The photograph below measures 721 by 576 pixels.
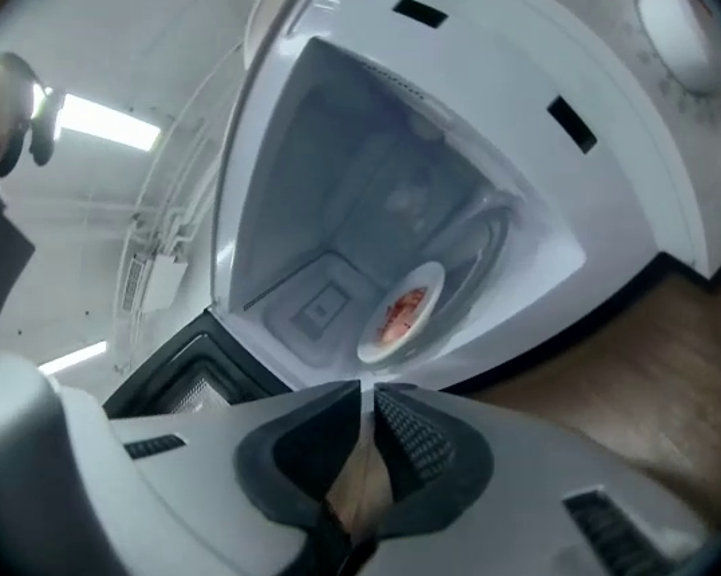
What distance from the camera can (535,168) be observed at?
5.7cm

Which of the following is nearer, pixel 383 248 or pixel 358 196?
pixel 358 196

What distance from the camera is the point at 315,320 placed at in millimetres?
331

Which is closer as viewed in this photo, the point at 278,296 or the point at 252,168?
the point at 252,168

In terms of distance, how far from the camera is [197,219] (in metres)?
2.014

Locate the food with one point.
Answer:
(402, 315)

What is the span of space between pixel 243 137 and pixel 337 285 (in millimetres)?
316

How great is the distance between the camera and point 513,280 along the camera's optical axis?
0.105 meters

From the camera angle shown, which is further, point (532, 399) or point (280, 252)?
point (280, 252)

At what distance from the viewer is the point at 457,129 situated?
0.088 meters

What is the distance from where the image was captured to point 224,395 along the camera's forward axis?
205 mm

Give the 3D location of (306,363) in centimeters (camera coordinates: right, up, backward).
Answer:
(-7.0, -9.8, -24.9)

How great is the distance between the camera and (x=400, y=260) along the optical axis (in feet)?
1.284

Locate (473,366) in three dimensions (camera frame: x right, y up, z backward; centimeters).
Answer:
(7.3, -5.2, -11.7)

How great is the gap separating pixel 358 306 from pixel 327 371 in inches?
6.39

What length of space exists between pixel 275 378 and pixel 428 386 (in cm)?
18.1

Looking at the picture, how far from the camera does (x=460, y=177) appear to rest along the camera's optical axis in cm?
27.3

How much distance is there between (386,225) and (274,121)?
29.0cm
